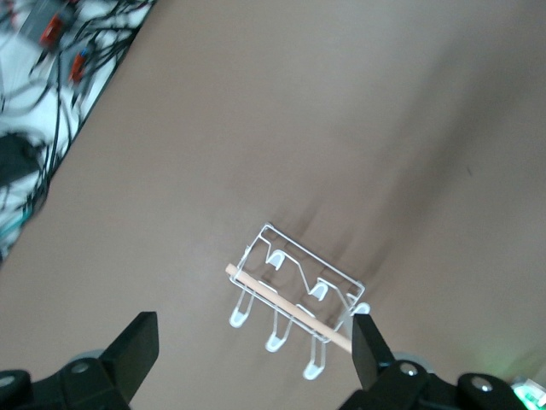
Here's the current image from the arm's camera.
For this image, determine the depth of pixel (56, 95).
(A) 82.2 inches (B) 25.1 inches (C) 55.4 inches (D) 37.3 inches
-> (B)
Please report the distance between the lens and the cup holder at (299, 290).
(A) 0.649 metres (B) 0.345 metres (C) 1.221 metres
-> (A)
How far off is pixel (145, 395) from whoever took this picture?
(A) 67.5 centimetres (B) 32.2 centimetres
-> (A)
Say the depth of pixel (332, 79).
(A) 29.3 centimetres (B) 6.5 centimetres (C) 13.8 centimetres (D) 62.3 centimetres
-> (D)
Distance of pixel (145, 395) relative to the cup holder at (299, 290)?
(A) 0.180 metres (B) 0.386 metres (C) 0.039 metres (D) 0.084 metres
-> (B)
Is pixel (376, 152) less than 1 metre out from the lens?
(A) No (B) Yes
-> (B)
